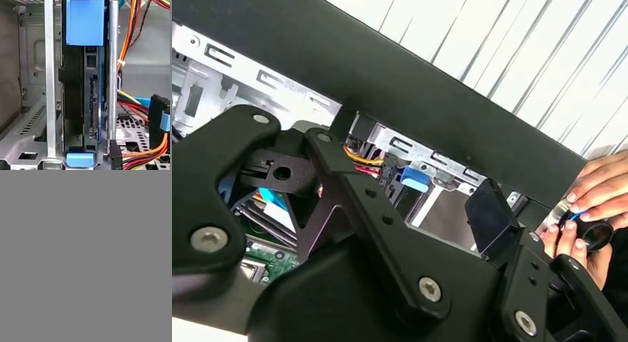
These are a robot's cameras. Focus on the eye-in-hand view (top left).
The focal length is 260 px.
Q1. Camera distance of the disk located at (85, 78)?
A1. roughly 15.7 cm

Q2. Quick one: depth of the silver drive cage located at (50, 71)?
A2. roughly 15.6 cm

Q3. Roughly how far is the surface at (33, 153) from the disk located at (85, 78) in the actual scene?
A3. roughly 6.7 cm

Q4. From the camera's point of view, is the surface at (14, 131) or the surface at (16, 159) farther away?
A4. the surface at (14, 131)

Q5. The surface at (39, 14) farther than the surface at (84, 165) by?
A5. roughly 13.7 cm

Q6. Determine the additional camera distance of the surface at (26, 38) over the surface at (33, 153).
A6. roughly 12.1 cm

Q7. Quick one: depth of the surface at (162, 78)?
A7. roughly 30.6 cm

